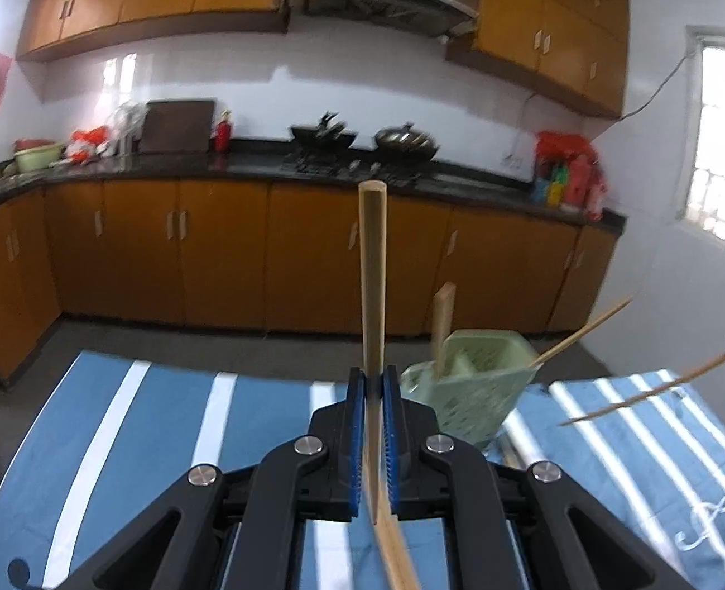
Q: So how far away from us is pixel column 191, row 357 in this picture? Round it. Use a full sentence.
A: The range from the camera to pixel column 191, row 357 is 1.4 m.
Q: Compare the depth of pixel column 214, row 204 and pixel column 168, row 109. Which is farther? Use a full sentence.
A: From the camera's viewpoint, the farther of pixel column 214, row 204 and pixel column 168, row 109 is pixel column 168, row 109.
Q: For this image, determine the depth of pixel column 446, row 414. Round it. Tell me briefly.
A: The depth of pixel column 446, row 414 is 0.3 m.
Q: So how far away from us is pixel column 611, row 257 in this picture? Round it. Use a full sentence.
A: Along the camera's viewing axis, pixel column 611, row 257 is 1.7 m out.
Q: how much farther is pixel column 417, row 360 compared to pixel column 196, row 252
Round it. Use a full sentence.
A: From the viewpoint, pixel column 417, row 360 is farther than pixel column 196, row 252 by approximately 0.3 m.
